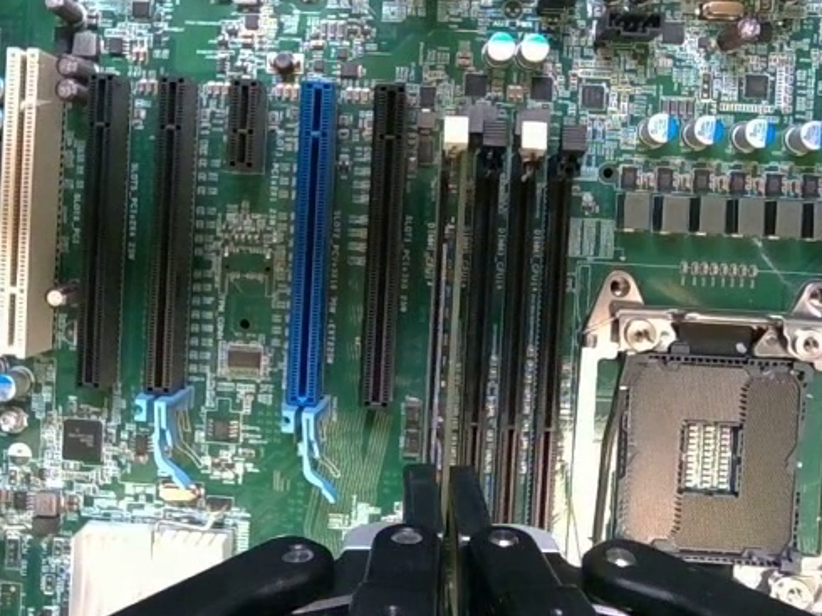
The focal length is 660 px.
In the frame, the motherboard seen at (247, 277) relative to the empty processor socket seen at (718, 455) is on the left.
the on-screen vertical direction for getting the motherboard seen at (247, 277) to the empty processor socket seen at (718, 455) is down
